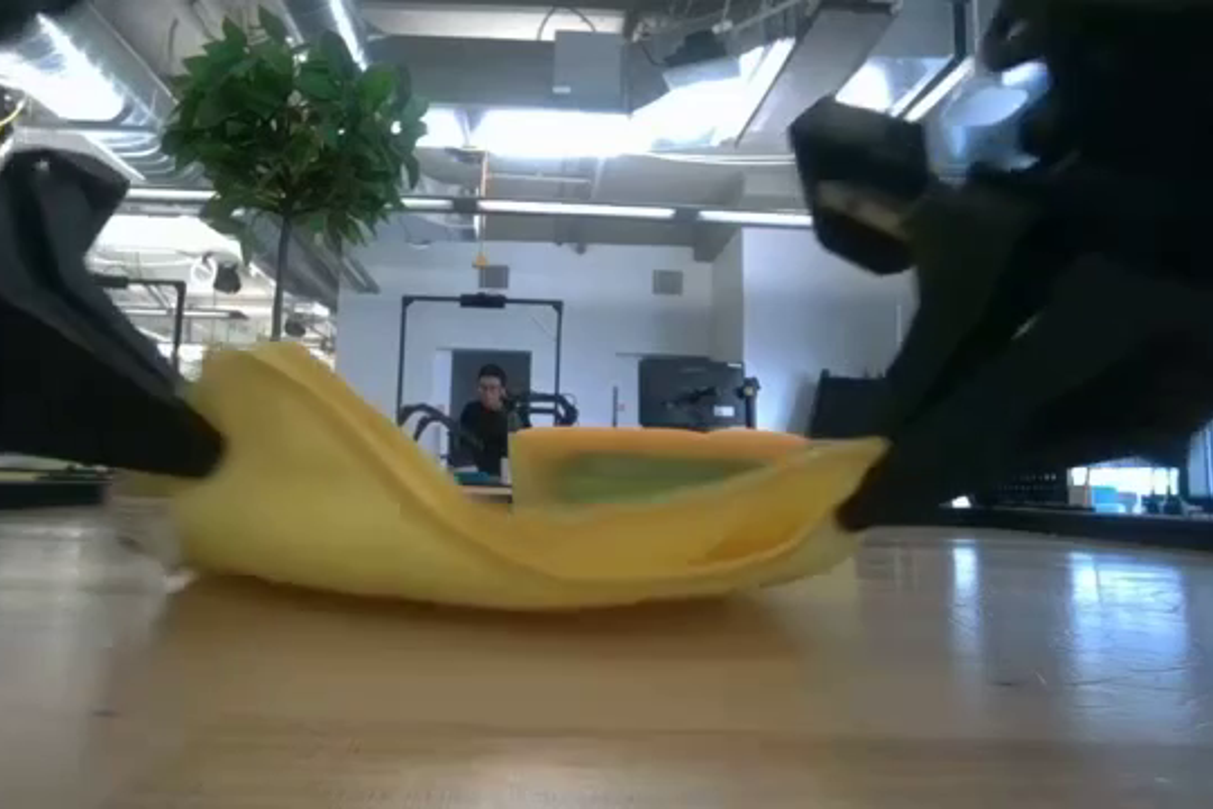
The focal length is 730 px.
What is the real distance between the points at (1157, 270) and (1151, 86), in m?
0.040
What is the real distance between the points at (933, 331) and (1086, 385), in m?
0.036
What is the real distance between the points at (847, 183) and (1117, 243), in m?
0.081
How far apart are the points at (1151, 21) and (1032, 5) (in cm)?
2.0
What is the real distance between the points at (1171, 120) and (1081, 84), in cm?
1.8
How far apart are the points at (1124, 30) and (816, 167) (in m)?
0.103
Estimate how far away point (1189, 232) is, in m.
0.164
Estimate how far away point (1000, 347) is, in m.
0.189
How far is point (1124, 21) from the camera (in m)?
0.132
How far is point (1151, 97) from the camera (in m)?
0.147
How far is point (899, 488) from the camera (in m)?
0.172
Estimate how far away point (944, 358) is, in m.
0.173
